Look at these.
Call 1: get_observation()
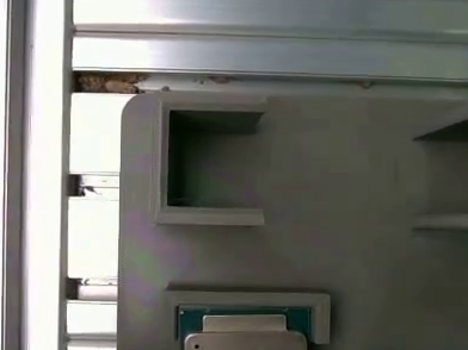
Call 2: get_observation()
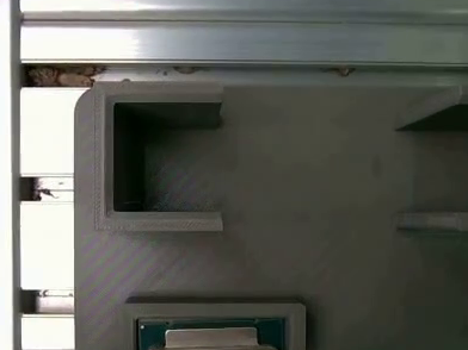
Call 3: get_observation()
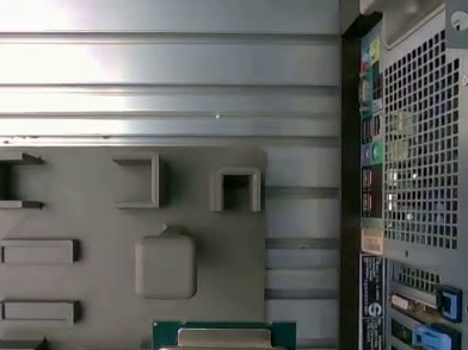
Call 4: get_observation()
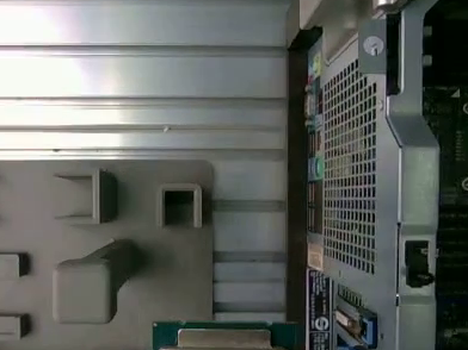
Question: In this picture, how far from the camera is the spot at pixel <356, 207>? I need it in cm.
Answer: 25.7

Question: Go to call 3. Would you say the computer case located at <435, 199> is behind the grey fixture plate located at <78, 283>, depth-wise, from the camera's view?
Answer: no

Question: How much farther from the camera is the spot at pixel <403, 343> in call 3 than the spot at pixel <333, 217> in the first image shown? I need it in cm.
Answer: 14.8

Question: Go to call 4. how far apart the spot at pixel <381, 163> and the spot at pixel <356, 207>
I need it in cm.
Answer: 4.2

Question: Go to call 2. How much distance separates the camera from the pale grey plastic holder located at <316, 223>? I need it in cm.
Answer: 16.2

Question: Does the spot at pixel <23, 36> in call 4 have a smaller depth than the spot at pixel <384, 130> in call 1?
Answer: no

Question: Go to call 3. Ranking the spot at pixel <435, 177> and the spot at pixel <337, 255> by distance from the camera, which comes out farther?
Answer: spot at pixel <337, 255>

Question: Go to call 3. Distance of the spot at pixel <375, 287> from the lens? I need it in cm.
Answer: 35.5

